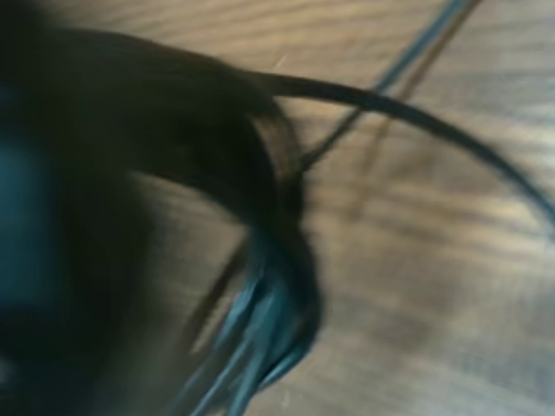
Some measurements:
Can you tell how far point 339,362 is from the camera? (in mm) 221 millimeters
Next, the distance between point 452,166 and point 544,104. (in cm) 3.5 centimeters
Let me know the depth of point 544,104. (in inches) 7.1 inches
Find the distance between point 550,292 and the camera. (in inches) 6.9 inches
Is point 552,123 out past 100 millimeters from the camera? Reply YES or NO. YES
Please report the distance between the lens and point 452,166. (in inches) 7.8 inches
